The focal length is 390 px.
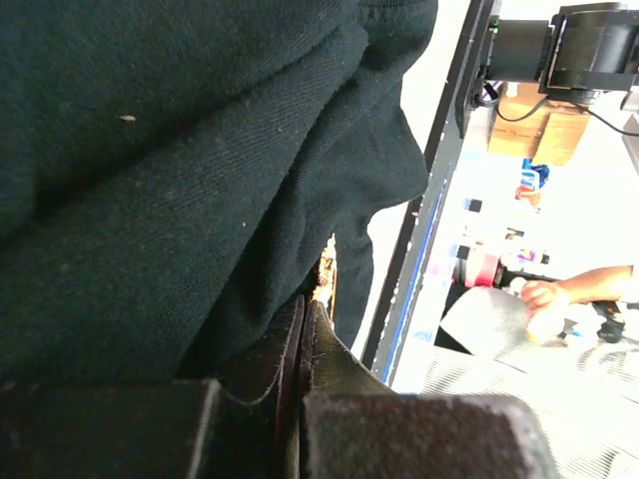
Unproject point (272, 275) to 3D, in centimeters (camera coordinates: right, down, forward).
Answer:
(-1.4, 0.9, 10.0)

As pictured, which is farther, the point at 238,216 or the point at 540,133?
the point at 540,133

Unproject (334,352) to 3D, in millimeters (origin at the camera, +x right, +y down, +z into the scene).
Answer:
(2, 26, 92)

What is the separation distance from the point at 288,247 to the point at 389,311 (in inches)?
9.69

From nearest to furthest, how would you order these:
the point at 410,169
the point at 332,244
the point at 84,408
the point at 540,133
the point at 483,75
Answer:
1. the point at 84,408
2. the point at 332,244
3. the point at 410,169
4. the point at 483,75
5. the point at 540,133

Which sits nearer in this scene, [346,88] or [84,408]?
[84,408]

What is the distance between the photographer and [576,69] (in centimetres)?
38.3

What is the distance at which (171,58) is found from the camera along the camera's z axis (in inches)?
2.46

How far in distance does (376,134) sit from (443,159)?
0.265 meters

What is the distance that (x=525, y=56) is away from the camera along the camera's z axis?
1.354ft

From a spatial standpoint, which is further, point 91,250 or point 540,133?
point 540,133

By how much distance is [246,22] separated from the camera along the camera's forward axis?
0.071 metres

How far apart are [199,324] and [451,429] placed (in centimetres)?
5.4

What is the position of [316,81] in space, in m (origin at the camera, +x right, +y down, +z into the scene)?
(-0.002, -0.036, 0.086)

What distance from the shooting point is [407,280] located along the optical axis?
0.369 meters

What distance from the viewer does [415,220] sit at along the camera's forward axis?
34.2cm

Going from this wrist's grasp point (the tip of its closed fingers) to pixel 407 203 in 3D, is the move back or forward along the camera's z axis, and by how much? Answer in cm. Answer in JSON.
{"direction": "forward", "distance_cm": 17.4}

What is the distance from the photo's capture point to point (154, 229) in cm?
5.0

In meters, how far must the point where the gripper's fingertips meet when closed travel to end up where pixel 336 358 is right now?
0.061

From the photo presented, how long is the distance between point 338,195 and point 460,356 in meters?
0.928

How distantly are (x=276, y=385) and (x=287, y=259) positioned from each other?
0.038 meters

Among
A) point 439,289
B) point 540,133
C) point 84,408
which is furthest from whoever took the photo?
point 540,133

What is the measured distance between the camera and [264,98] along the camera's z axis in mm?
71

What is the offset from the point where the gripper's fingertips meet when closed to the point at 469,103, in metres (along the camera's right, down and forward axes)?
(0.167, -0.179, 0.280)

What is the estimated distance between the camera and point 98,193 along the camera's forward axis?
4.7cm

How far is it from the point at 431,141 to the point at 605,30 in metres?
0.196

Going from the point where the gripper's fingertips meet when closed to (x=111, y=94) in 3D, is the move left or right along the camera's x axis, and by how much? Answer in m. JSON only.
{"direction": "left", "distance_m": 0.023}
